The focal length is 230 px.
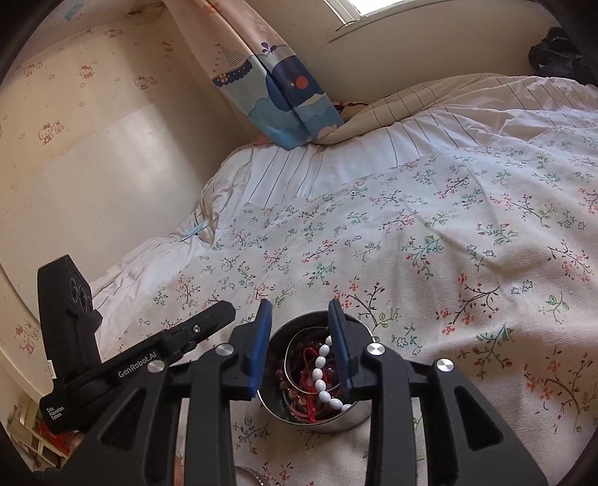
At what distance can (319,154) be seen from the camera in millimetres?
751

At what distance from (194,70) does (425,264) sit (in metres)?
1.41

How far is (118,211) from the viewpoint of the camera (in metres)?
0.63

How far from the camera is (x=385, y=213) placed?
314 millimetres

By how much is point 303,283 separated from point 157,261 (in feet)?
1.43

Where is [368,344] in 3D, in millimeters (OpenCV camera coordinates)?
(28, 38, 86)

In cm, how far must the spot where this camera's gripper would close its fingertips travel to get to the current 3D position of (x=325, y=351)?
6.0

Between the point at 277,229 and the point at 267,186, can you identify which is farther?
the point at 267,186

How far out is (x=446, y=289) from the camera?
0.17 meters

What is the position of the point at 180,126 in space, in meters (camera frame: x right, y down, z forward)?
(-0.554, -0.575, 0.844)

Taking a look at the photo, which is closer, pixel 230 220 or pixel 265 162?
pixel 230 220

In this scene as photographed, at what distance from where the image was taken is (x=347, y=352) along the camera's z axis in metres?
0.08

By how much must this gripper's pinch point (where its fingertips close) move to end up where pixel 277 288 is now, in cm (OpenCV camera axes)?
(-3.3, 1.4, 18.2)

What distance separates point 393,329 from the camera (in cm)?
18.5

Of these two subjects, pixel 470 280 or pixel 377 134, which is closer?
pixel 470 280

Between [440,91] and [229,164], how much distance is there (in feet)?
2.59

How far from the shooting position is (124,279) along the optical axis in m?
0.47

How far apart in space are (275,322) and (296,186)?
457mm

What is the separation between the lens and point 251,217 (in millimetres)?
619

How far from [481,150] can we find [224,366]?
46.9 cm

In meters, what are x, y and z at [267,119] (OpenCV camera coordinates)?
(-0.127, -0.510, 0.786)

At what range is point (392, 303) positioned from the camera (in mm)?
205

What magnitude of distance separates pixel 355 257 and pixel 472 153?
0.946 feet

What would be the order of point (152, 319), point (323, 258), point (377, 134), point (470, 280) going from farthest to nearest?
point (377, 134), point (152, 319), point (323, 258), point (470, 280)

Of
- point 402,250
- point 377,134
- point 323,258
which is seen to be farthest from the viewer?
point 377,134

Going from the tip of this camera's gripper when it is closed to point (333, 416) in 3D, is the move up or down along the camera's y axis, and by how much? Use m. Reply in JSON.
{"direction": "down", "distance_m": 0.085}

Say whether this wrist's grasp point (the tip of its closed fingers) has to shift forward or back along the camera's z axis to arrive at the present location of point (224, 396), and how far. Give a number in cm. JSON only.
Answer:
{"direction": "back", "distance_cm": 7.1}
